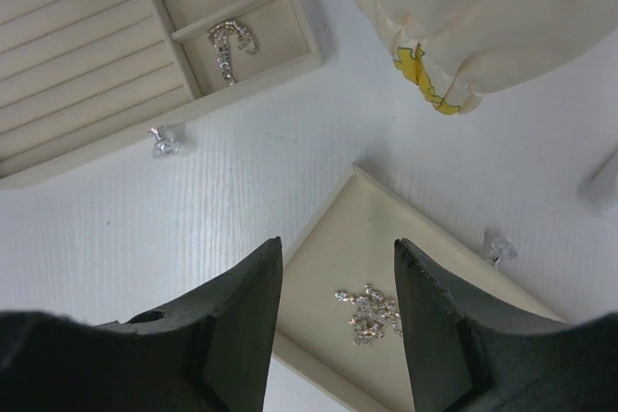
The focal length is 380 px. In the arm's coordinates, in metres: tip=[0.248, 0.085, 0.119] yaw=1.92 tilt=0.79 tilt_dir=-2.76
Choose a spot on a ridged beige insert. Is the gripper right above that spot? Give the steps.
Ridged beige insert: at (88, 58)
Spot straight below the gripper: (342, 212)
Error right in the image ≈ -0.160 m
Error up in the image ≈ 0.099 m
Image right, in the arm's axes = (cos(yaw), sin(yaw)) = (cos(1.92), sin(1.92)) = (-0.342, 0.940)
Image up, in the arm's axes = (-sin(yaw), cos(yaw)) = (-0.940, -0.342)
Move = error right · image right + error up · image up = -0.160 · (-0.342, 0.940) + 0.099 · (-0.940, -0.342) = (-0.038, -0.184) m
Goal = tip + move = (0.248, 0.085) + (-0.038, -0.184) = (0.210, -0.099) m
Length of the move = √((-0.038)² + (-0.184)²) = 0.188 m
Lined up (within 0.02 m)? 0.188 ≥ 0.02, so no
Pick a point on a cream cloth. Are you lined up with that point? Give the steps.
Cream cloth: at (472, 42)
Spot straight below the gripper: (342, 212)
Error right in the image ≈ 0.037 m
Error up in the image ≈ 0.063 m
Image right, in the arm's axes = (cos(yaw), sin(yaw)) = (cos(1.92), sin(1.92)) = (-0.342, 0.940)
Image up, in the arm's axes = (-sin(yaw), cos(yaw)) = (-0.940, -0.342)
Move = error right · image right + error up · image up = 0.037 · (-0.342, 0.940) + 0.063 · (-0.940, -0.342) = (-0.072, 0.013) m
Goal = tip + move = (0.248, 0.085) + (-0.072, 0.013) = (0.176, 0.098) m
Length of the move = √((-0.072)² + 0.013²) = 0.073 m
Lined up (within 0.02 m)? 0.073 ≥ 0.02, so no
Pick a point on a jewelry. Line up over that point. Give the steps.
Jewelry: at (377, 311)
Spot straight below the gripper: (342, 212)
Error right in the image ≈ 0.025 m
Error up in the image ≈ -0.070 m
Image right, in the arm's axes = (cos(yaw), sin(yaw)) = (cos(1.92), sin(1.92)) = (-0.342, 0.940)
Image up, in the arm's axes = (-sin(yaw), cos(yaw)) = (-0.940, -0.342)
Move = error right · image right + error up · image up = 0.025 · (-0.342, 0.940) + (-0.070) · (-0.940, -0.342) = (0.057, 0.047) m
Goal = tip + move = (0.248, 0.085) + (0.057, 0.047) = (0.305, 0.132) m
Length of the move = √(0.057² + 0.047²) = 0.074 m
Already lined up (within 0.02 m)? 0.074 ≥ 0.02, so no
